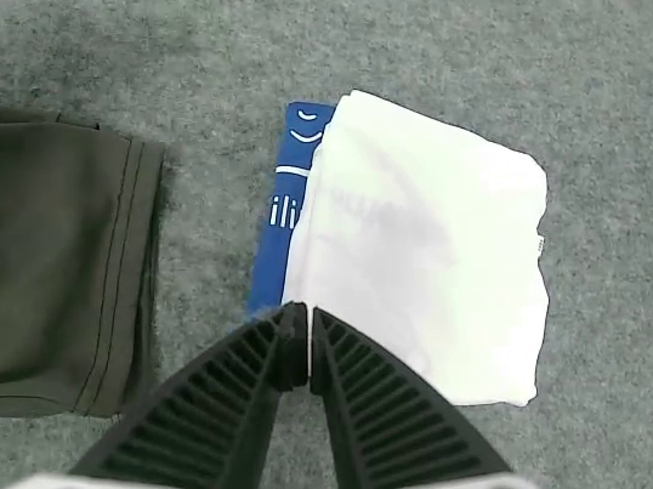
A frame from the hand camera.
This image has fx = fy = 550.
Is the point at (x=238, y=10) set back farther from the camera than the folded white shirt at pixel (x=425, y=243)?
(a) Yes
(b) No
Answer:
(a)
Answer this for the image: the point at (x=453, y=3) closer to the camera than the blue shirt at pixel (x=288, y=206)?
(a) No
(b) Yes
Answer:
(a)
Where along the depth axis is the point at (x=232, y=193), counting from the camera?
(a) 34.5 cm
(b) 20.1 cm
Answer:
(a)
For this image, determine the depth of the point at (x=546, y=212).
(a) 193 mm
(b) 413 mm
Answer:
(b)
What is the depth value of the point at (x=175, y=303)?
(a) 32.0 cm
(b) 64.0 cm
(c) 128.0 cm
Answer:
(a)
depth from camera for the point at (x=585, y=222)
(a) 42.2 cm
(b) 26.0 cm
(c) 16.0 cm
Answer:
(a)
